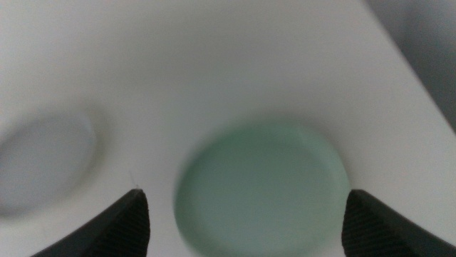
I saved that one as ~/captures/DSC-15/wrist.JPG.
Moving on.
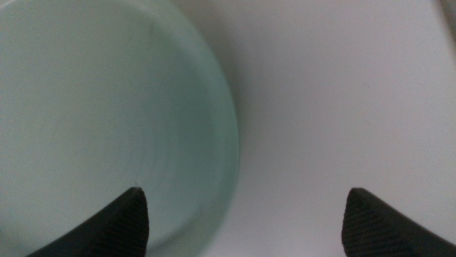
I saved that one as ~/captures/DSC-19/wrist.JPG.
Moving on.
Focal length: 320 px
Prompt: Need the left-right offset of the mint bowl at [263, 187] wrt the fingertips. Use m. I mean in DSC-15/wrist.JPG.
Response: 0.034 right

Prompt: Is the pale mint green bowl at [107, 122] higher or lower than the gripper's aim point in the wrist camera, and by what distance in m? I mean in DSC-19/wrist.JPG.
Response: 0.010 up

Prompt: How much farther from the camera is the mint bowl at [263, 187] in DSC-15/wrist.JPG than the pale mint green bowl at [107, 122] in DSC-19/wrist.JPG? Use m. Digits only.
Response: 0.171

